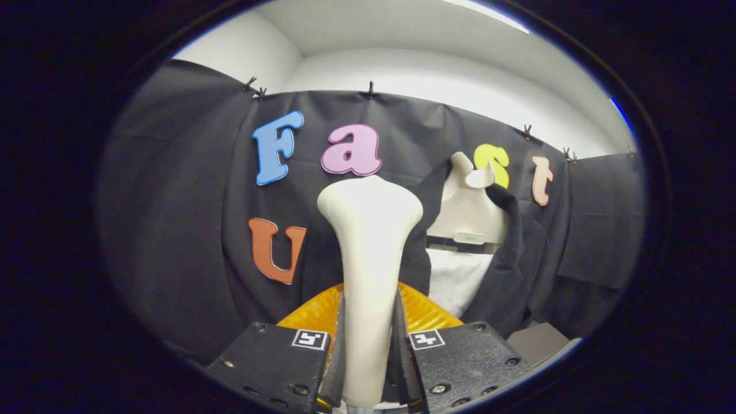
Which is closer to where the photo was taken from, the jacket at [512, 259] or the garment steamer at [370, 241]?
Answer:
the garment steamer
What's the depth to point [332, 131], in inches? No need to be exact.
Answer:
27 in
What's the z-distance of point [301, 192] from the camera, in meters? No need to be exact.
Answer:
0.67 m
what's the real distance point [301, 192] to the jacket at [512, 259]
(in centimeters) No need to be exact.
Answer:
69 cm
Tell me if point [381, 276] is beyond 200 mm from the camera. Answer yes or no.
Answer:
no
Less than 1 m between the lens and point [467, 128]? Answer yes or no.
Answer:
yes
